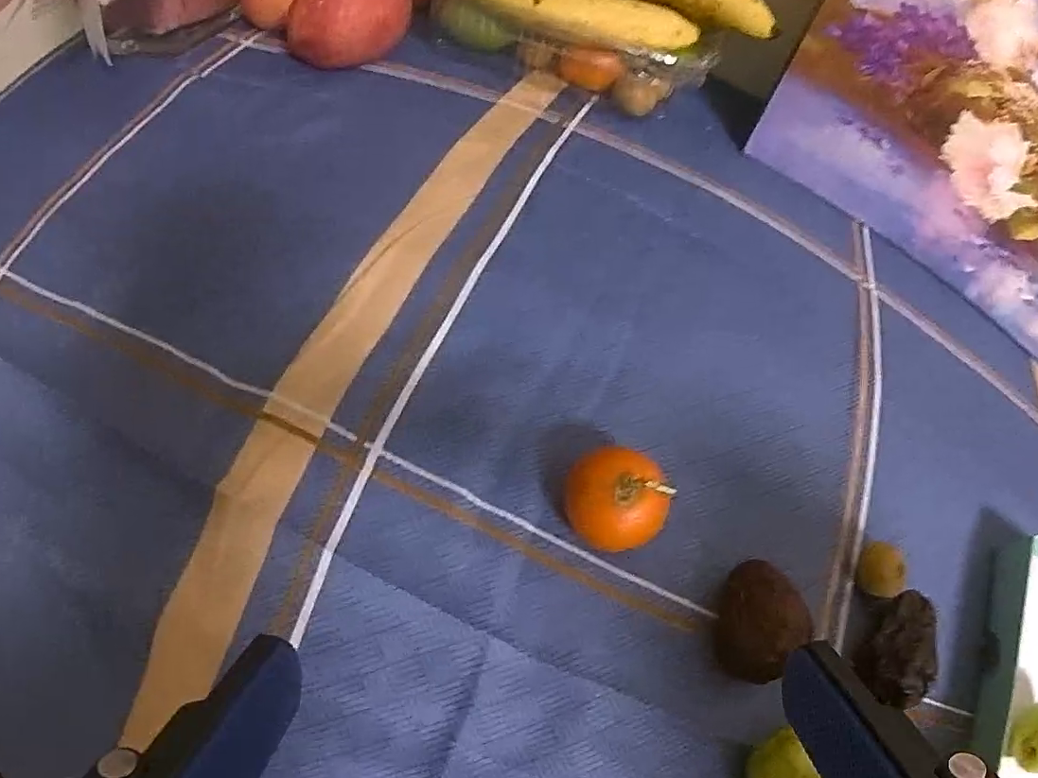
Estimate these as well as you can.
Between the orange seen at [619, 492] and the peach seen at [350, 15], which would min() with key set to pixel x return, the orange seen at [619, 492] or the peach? the peach
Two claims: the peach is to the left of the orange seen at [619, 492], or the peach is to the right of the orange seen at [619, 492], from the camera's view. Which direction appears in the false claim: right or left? right
